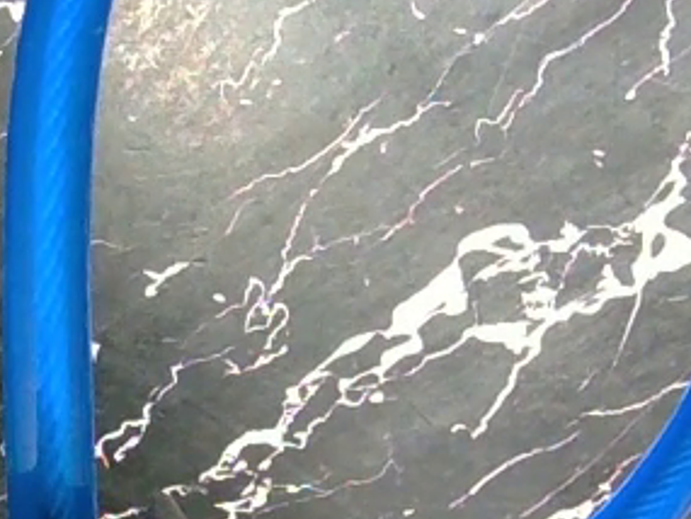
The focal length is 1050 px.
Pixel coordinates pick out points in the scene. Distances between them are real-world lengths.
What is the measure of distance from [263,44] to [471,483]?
19.8 centimetres

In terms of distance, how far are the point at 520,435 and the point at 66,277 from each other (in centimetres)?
28.1

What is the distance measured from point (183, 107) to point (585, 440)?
20.2 cm

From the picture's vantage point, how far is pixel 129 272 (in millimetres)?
307

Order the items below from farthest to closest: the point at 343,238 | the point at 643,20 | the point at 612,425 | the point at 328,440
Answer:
1. the point at 612,425
2. the point at 328,440
3. the point at 343,238
4. the point at 643,20

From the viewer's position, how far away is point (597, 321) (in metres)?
0.359

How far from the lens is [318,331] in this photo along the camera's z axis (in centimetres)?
33.7

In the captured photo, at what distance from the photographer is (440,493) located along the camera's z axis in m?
0.401

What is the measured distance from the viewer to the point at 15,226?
0.132 metres

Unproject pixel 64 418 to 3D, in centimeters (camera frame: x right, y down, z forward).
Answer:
(-3.6, 2.0, 13.1)

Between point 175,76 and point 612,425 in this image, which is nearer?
point 175,76

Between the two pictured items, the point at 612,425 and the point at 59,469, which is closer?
the point at 59,469

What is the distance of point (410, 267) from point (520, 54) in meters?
0.070

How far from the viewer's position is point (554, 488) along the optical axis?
41.2cm

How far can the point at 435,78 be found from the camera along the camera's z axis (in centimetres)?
29.1

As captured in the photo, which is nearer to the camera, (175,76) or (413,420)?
(175,76)

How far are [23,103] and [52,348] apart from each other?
0.105 ft

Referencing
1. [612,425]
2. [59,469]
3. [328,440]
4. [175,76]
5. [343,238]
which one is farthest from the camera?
[612,425]

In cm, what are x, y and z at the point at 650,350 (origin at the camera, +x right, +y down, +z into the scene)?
(9.6, 3.1, 37.4)

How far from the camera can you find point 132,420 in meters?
0.346

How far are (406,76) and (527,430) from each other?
6.04 inches

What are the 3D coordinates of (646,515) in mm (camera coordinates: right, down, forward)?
(55, 48, 210)

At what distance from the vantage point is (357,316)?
1.105 ft
